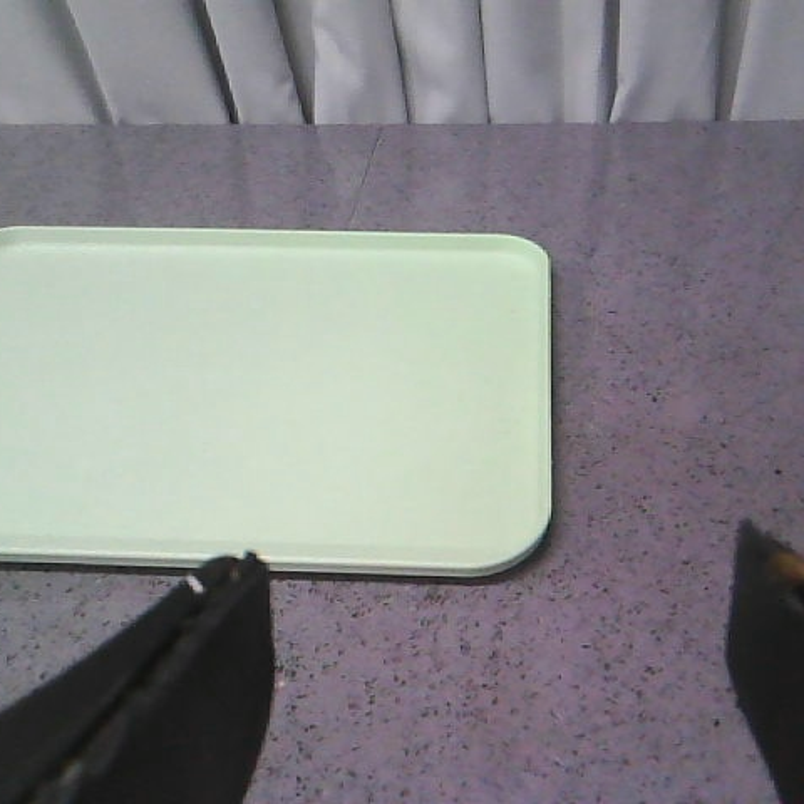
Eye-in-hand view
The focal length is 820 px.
(1) In the direction the gripper is pointing, how far off is the green tray @ (319,401)? Give it in centimetres.
Solution: 29.0
(2) pointing line of jaws within 4.9 centimeters of the green tray @ (319,401)
Yes or no?
Solution: no
